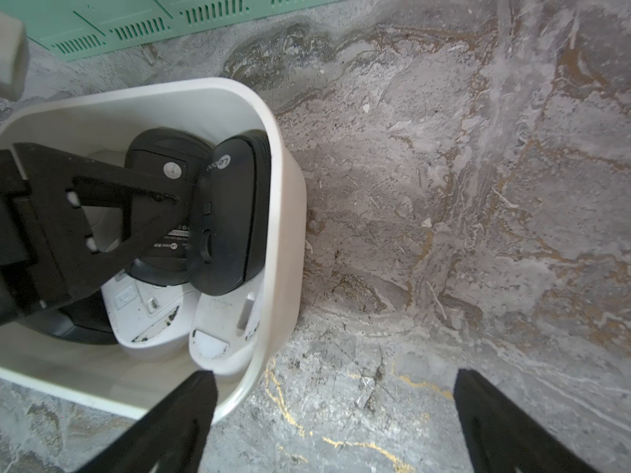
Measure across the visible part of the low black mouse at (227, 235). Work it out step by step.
Actual size ≈ 8.7 cm
Edges: (223, 293), (235, 136)
Size in pixels = √((235 - 223)² + (293 - 136)²) = 157 px
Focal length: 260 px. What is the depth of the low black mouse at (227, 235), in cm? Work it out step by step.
Distance = focal length × actual size / size in pixels = 260 × 8.7 / 157 = 14.4 cm
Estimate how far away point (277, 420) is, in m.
0.180
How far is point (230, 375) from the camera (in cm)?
14.0
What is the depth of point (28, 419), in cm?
24.6
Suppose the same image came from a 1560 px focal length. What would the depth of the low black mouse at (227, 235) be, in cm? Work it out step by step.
Distance = focal length × actual size / size in pixels = 1560 × 8.7 / 157 = 86.4 cm
